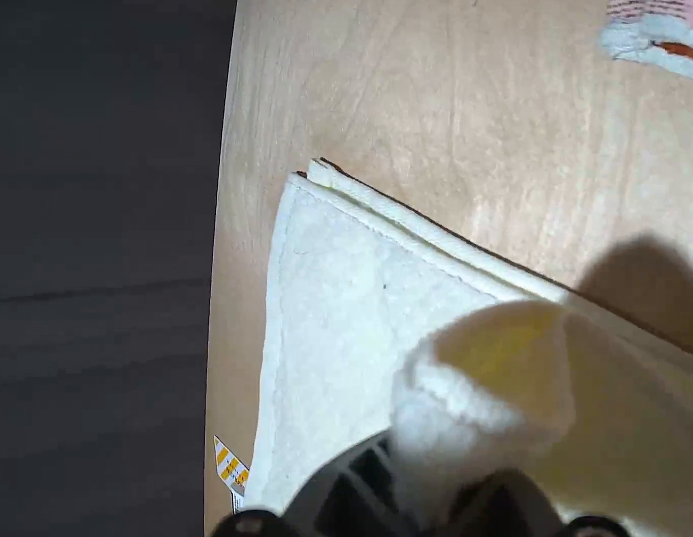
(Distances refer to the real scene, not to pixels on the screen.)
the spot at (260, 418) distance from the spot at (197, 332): 0.774 metres
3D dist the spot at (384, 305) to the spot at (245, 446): 0.218 metres
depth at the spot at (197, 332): 1.031 metres
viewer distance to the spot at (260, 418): 0.300 metres
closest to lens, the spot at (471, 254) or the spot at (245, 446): The spot at (471, 254)
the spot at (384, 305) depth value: 0.200 metres
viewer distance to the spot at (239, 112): 0.311 metres
